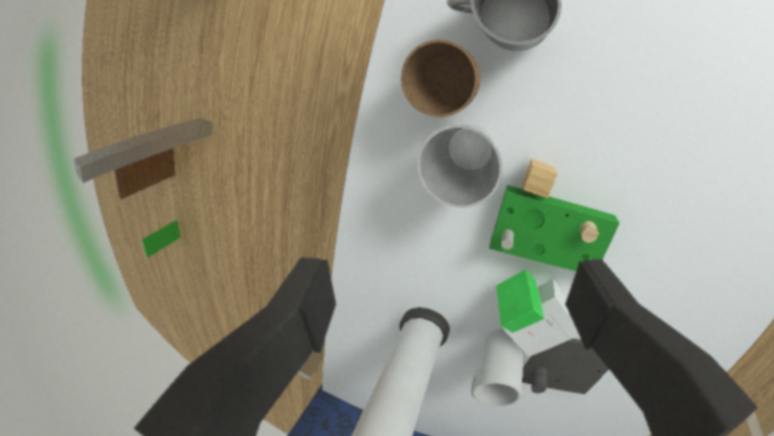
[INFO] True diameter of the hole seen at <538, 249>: 0.018 meters
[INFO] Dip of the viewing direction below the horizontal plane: 55°
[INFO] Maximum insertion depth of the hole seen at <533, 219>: 0.005 meters
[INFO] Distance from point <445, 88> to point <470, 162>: 0.100 meters
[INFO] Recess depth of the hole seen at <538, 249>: 0.004 meters
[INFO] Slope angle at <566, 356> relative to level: 0°
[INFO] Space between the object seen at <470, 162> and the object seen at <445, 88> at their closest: 0.010 meters
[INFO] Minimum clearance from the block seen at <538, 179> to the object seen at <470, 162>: 0.041 meters
